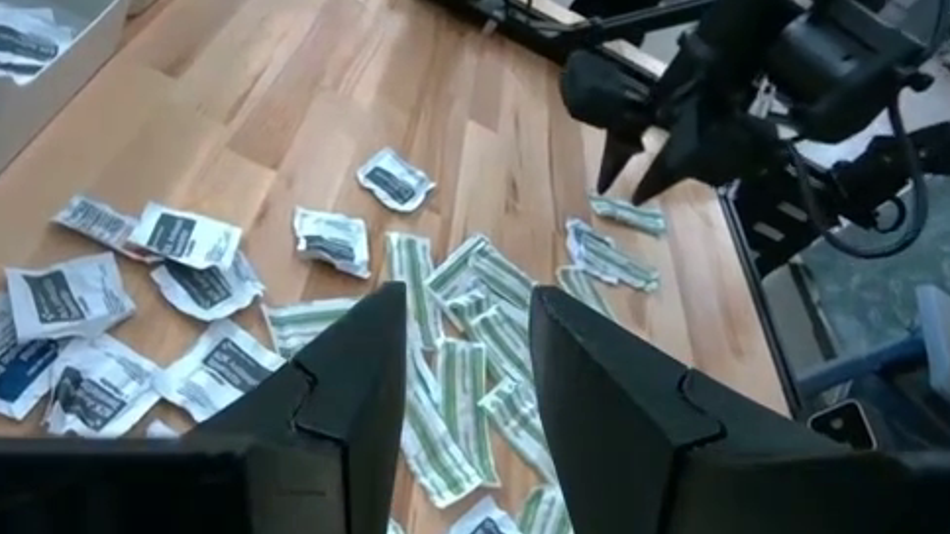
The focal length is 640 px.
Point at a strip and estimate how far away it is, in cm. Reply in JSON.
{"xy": [464, 356], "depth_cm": 39.4}
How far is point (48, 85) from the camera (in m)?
0.342
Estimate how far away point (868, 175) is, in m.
0.815
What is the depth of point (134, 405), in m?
0.287
